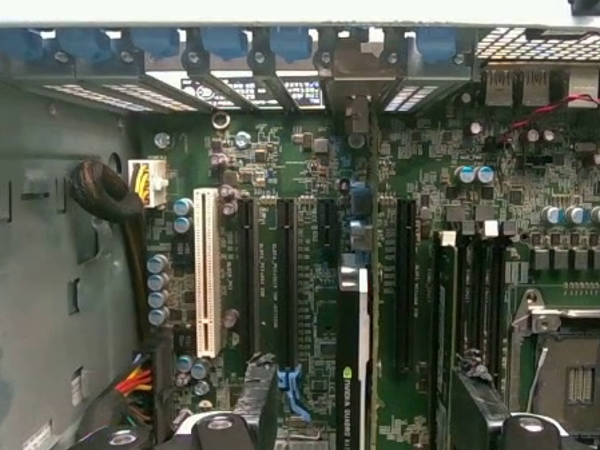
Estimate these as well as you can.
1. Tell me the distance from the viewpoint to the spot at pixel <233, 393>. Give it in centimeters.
About 28.7 cm
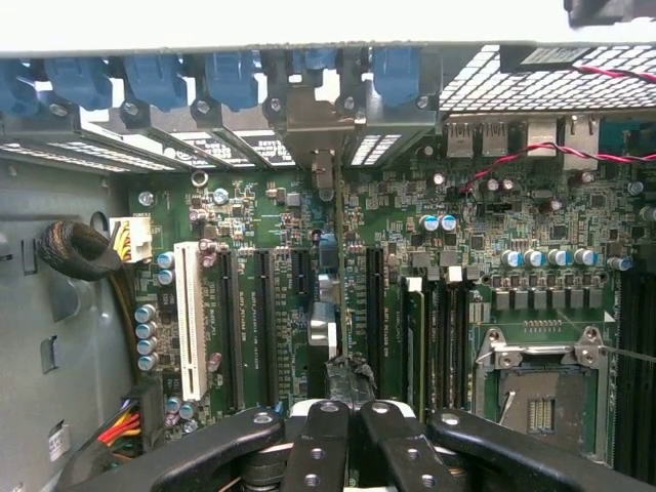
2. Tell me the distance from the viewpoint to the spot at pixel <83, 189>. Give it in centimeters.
About 19.4 cm
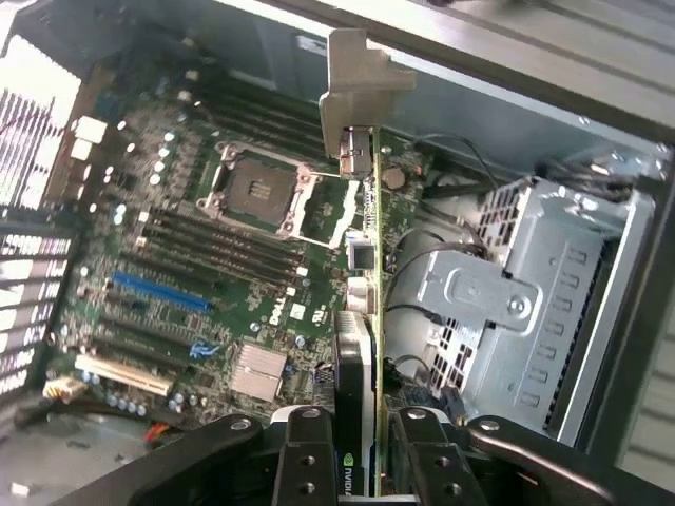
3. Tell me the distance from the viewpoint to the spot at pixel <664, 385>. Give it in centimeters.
About 39.4 cm
